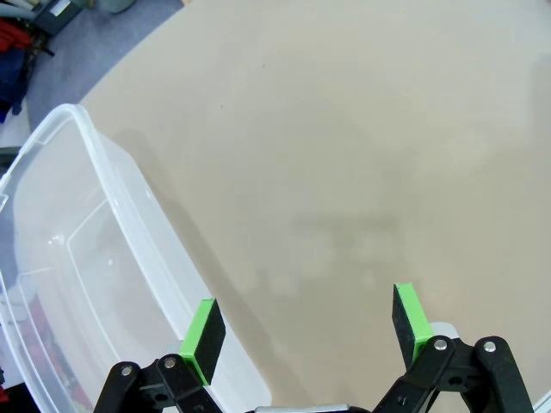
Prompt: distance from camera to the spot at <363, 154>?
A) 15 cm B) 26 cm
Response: B

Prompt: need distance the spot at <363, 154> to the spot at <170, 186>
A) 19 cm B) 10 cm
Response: A

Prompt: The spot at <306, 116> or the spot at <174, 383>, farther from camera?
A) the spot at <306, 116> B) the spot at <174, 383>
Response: A

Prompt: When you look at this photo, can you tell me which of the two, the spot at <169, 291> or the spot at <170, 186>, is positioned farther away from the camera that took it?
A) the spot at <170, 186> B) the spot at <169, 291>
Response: A

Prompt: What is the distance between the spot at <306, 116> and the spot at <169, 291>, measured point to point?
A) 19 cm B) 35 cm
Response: A

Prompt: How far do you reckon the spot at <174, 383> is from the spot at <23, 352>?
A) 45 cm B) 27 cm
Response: B

